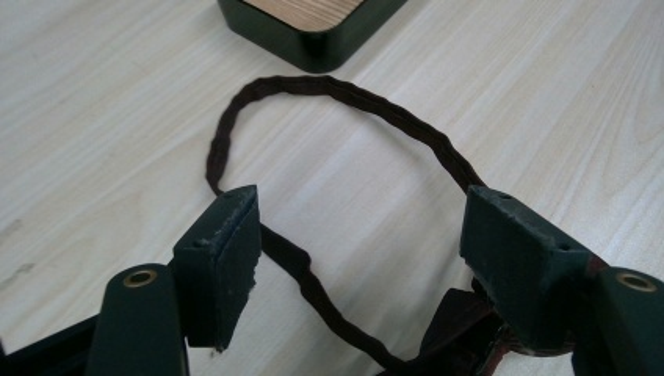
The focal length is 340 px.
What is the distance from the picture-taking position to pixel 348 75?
20.2 centimetres

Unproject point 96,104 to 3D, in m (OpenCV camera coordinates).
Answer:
(-0.143, -0.051, 0.204)

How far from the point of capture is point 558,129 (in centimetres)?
17.9

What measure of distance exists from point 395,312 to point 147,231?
0.406ft

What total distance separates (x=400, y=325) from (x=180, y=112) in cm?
16.4

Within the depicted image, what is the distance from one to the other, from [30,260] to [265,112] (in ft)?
0.45

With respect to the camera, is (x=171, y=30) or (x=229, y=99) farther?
(x=171, y=30)

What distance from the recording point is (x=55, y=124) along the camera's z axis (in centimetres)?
19.9

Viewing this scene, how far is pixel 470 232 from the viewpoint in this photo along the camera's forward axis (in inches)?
3.76

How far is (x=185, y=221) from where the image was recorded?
0.549ft

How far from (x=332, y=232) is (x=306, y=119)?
0.07 meters

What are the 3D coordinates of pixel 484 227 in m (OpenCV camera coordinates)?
(0.040, 0.010, 0.089)

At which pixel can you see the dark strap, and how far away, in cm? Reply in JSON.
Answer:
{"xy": [313, 86], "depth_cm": 19.4}

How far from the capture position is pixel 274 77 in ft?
0.63

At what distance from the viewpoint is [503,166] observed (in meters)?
0.17

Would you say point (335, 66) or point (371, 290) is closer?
point (371, 290)

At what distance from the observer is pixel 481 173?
0.560 feet
